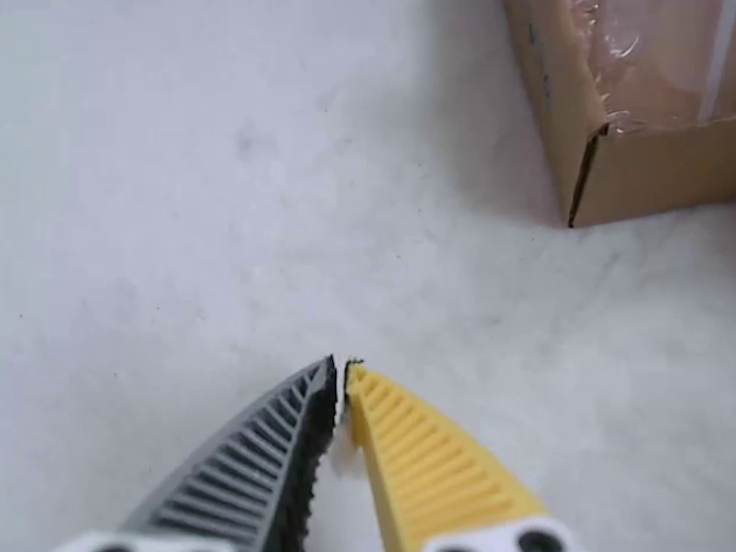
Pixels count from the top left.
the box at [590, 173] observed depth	14 centimetres
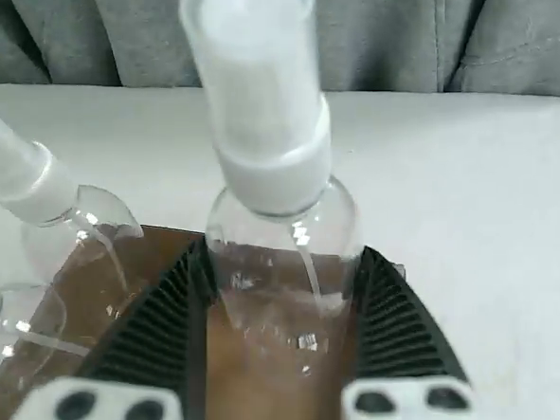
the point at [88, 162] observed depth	34 centimetres
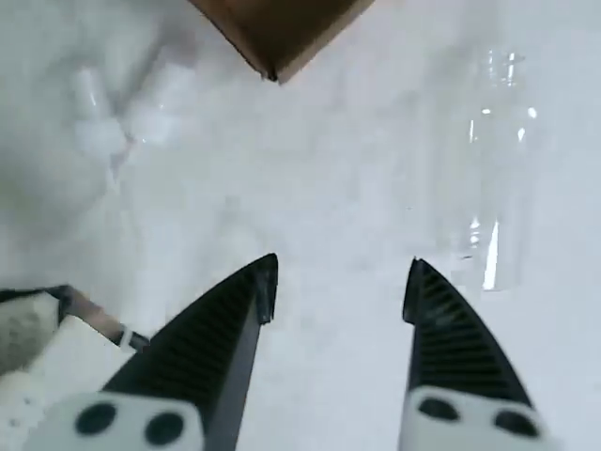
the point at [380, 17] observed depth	21 centimetres
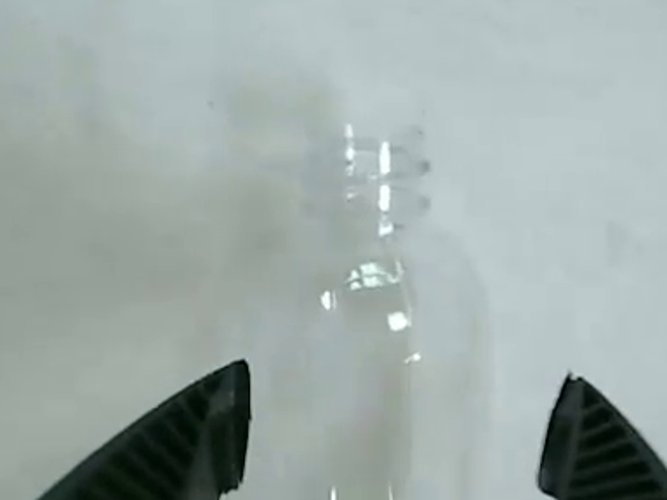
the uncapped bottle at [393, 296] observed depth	16 centimetres
